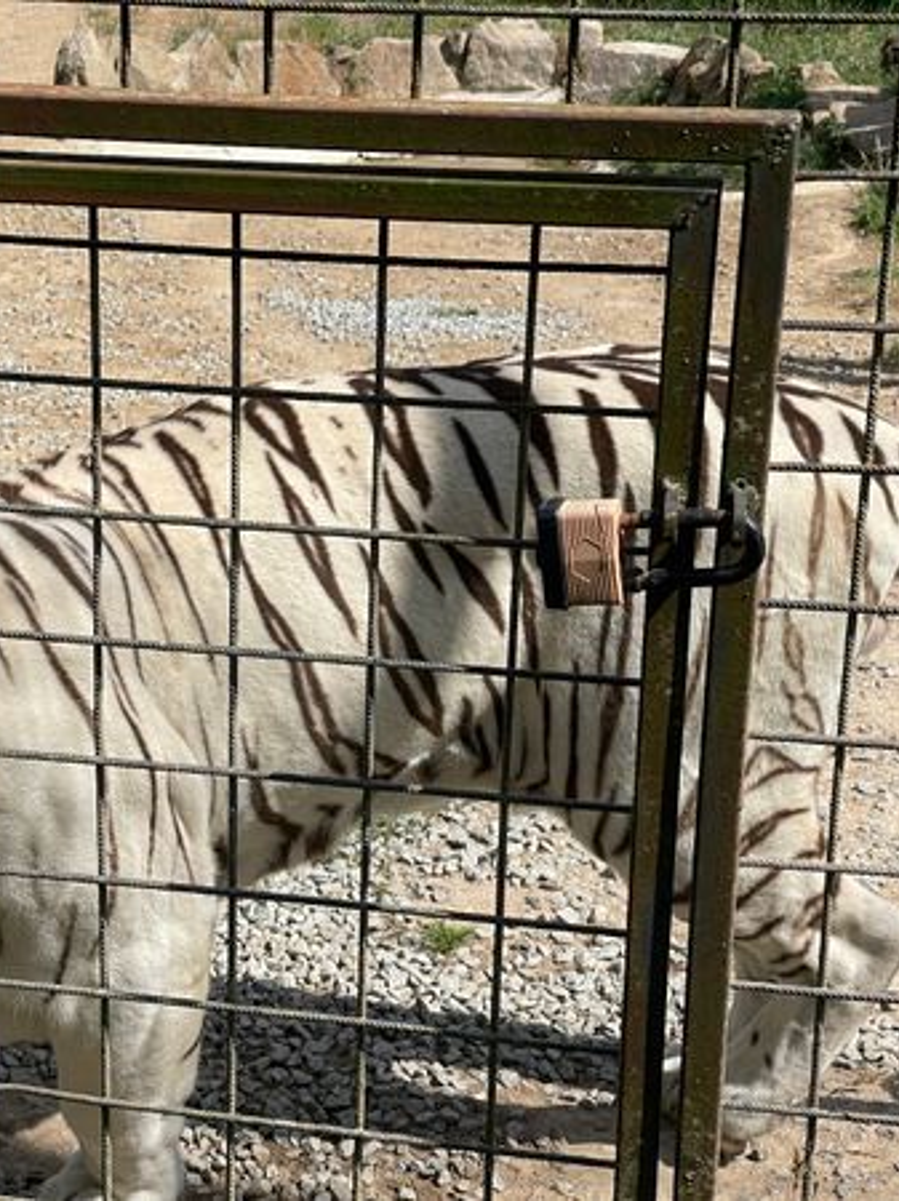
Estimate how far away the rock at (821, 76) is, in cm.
1335.9
